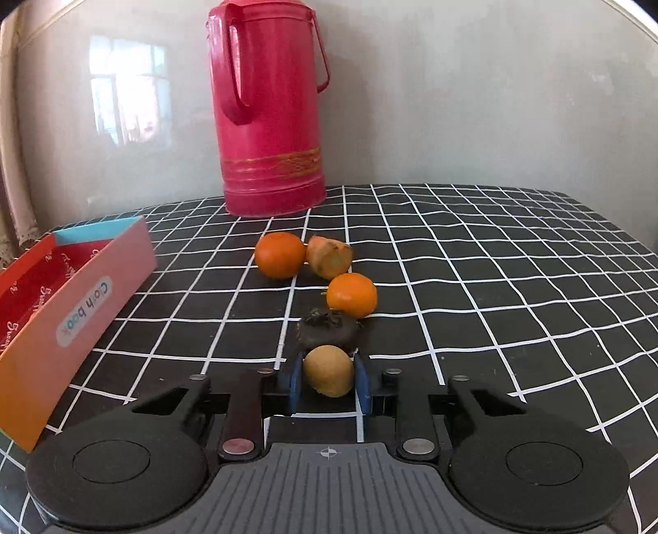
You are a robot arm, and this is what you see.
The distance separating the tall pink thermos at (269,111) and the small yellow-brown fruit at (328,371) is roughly 0.316 metres.
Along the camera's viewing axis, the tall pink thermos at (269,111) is 0.317 metres out.
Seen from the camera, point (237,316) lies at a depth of 0.216 metres.
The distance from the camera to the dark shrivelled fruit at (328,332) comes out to 0.166 metres.
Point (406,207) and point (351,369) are 0.309 metres apart.
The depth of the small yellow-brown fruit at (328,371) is 0.121 metres.
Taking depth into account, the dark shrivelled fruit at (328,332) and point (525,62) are 0.593 metres apart.
